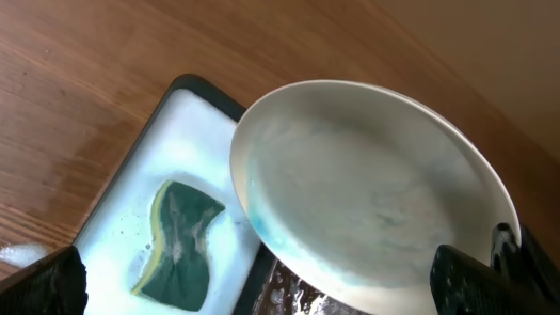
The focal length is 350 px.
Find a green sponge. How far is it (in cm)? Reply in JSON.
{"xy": [176, 278], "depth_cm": 34.5}
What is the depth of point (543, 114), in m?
0.699
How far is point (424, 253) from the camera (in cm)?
21.7
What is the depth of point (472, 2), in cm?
53.6
